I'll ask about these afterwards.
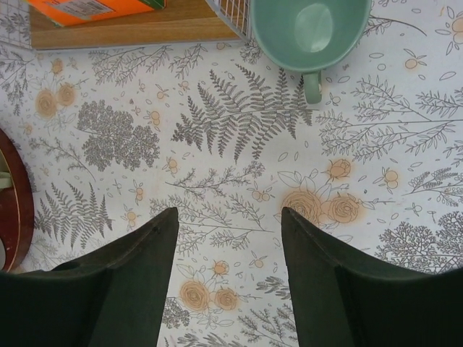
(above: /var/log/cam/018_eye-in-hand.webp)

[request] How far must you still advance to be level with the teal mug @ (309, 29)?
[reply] 19.1 centimeters more.
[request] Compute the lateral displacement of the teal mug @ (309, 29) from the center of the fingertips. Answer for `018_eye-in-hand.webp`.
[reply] 7.3 centimeters right, approximately.
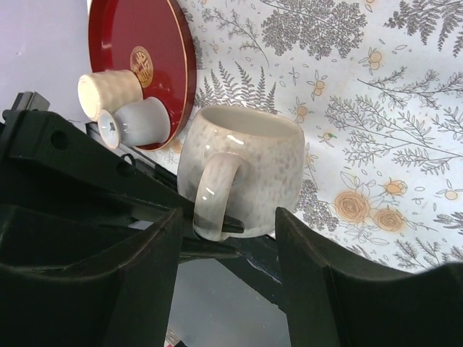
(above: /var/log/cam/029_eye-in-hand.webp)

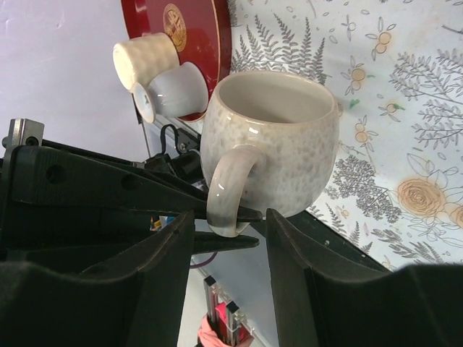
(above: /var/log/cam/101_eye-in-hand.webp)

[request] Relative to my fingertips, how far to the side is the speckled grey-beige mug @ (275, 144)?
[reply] It's 2.5 centimeters right.
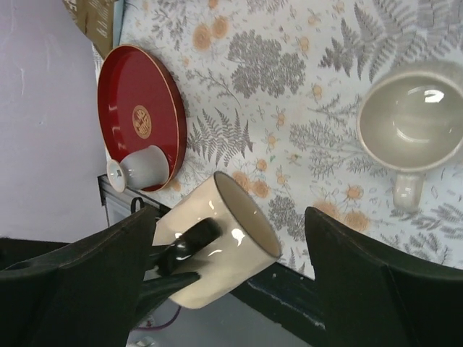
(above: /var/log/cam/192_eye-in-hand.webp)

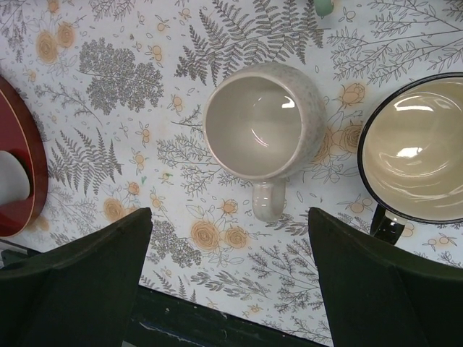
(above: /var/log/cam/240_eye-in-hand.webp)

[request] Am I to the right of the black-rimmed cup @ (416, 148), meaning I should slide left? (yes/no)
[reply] No.
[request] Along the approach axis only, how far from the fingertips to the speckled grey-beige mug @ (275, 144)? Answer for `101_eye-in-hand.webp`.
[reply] The speckled grey-beige mug @ (275, 144): 3.2 centimeters.
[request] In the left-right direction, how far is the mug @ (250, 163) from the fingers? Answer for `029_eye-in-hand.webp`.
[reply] It comes to 1.3 centimeters right.
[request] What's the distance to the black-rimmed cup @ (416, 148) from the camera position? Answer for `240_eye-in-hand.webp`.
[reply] The black-rimmed cup @ (416, 148) sits about 24.1 centimeters away.
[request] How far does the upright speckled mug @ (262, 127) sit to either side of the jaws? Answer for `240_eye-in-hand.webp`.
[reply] Close to 3.0 centimeters right.
